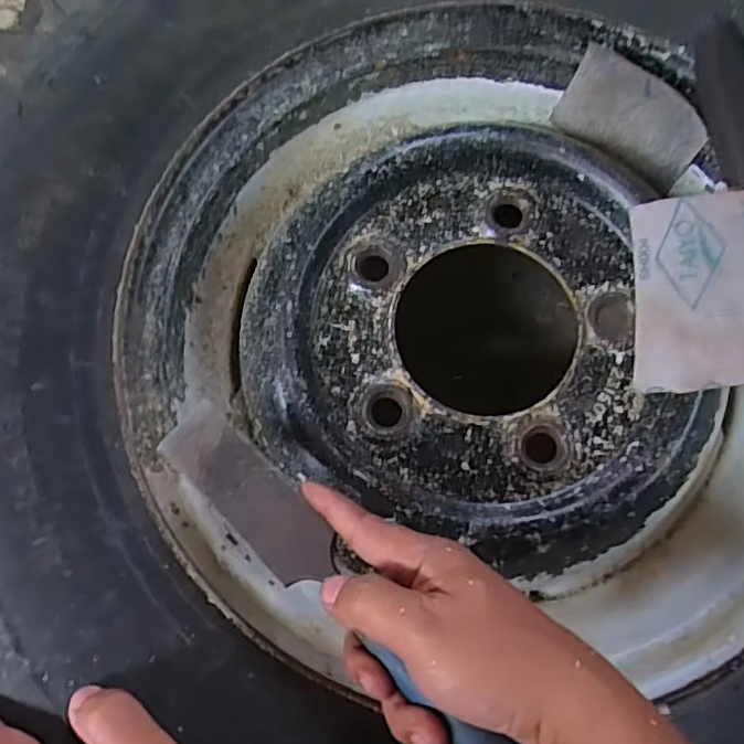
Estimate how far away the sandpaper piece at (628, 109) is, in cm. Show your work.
Edge pixels: (572, 78), (695, 157)
True span ≈ 10.2 cm
Span in the image = √((695 - 572)² + (157 - 78)²) = 146 px
Focal length ≈ 660 px
Distance = focal length × true span / span in the image = 660 × 10.2 / 146 = 46.1 cm
